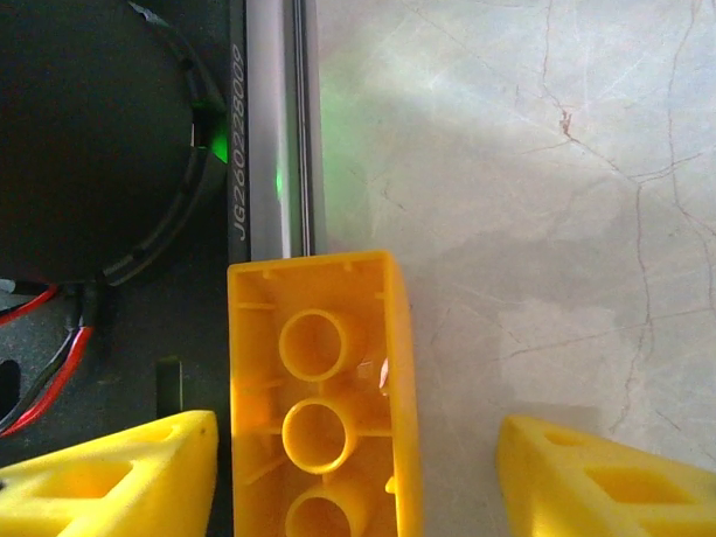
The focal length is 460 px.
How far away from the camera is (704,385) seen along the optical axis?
91 millimetres

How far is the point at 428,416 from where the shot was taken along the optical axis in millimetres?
98

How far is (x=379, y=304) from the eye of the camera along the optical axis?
93 millimetres

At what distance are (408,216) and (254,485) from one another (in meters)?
0.06

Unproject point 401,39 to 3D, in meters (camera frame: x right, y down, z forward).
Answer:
(0.010, -0.054, 0.108)

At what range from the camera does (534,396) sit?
95 millimetres

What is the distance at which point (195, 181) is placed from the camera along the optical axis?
9.7 centimetres

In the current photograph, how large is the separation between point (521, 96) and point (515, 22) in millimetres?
18

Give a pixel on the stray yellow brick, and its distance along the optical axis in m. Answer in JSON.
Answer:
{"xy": [317, 371], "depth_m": 0.087}

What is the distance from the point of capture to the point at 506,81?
0.10 metres

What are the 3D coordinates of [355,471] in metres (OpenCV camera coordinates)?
(0.000, 0.040, 0.091)

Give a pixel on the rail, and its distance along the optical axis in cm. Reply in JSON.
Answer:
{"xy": [277, 160], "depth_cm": 10.7}

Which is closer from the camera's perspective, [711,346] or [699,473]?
[699,473]

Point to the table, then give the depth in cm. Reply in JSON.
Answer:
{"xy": [544, 160], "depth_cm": 10.0}

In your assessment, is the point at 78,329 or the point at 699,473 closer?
the point at 699,473

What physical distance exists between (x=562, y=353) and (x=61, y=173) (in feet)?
0.32

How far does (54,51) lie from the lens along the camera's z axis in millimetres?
63

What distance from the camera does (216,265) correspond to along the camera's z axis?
0.328 ft
